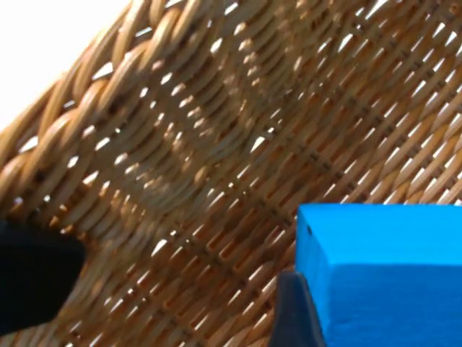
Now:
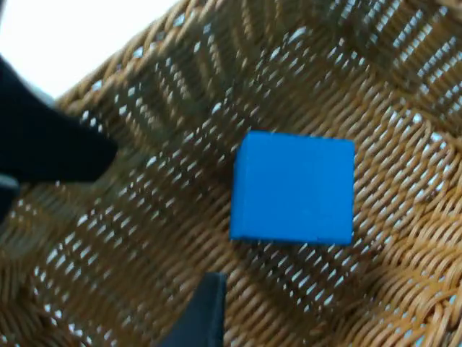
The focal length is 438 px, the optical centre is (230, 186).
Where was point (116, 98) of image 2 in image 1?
[73, 163]
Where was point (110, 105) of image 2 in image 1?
[62, 175]
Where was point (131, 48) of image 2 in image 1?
[92, 66]
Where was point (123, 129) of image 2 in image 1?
[98, 210]
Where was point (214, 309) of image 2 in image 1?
on the gripper
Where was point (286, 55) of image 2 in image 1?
[364, 47]
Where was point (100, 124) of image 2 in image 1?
[47, 215]
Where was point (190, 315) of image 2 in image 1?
on the gripper
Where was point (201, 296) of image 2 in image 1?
on the gripper
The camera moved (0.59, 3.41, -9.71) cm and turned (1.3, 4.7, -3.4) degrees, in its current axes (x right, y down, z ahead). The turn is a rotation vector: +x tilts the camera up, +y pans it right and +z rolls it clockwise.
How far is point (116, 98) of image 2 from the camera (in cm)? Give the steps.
Match in image 1: (73, 163)
Lens distortion: small
Corrected for the turn = (73, 163) rotated by (-1.3, -4.7, 3.4) degrees = (33, 162)
Disparity in x = 33 - 116 = -83 px
Pixels from centre = 33 - 230 = -197 px
Depth = (focal length · move right - pixels from centre · move ahead) / disparity = (438 · 0.59 - (-197) · (-9.71)) / (-83) = (258.42 - 1912.87) / (-83) = -1654.45 / (-83) = 19.9 cm
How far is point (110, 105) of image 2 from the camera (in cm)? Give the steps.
Match in image 1: (62, 175)
Lens distortion: small
Corrected for the turn = (62, 175) rotated by (-1.3, -4.7, 3.4) degrees = (20, 173)
Disparity in x = 20 - 110 = -90 px
Pixels from centre = 20 - 230 = -210 px
Depth = (focal length · move right - pixels from centre · move ahead) / disparity = (438 · 0.59 - (-210) · (-9.71)) / (-90) = (258.42 - 2039.1) / (-90) = -1780.68 / (-90) = 19.8 cm
